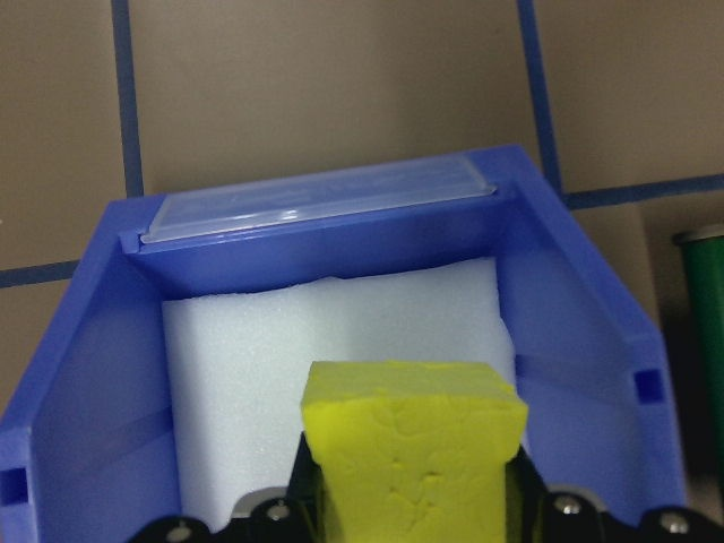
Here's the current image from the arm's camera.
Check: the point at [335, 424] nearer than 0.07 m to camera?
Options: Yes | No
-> No
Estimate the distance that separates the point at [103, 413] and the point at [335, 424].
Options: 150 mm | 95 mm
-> 150 mm
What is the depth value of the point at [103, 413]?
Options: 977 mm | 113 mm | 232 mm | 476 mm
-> 232 mm
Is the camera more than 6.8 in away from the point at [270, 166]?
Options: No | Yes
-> Yes
